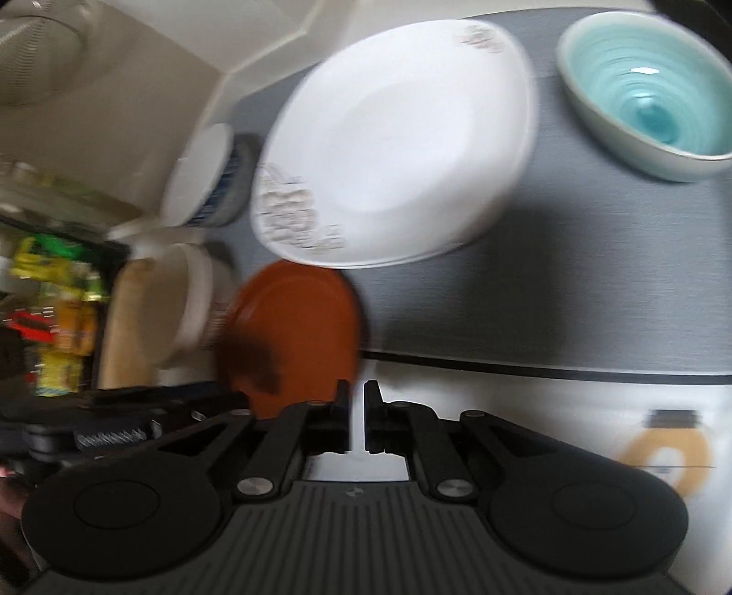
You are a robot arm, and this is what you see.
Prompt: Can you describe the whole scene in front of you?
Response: I see a grey and white surface holding a large white oval dish with a floral pattern, a reddish-orange plate and several bowls or cups. Colourful packets are blurred at the left, beside a pale wall. My dark gripper fingers reach in from the bottom of the view.

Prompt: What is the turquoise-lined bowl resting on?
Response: The turquoise-lined bowl is resting on the grey surface.

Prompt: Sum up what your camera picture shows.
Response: My camera shows assorted dishes on a grey and white surface, with my black gripper in the foreground.

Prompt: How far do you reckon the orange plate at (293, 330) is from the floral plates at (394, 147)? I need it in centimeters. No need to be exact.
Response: About 15 cm apart.

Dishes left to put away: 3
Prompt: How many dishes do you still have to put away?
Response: I still have 3 dishes to put away.

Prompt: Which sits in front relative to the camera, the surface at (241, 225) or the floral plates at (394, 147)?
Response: the floral plates at (394, 147)

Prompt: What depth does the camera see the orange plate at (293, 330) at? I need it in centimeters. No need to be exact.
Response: I'd say 24 cm.

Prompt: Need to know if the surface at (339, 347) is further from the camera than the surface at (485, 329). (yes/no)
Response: yes

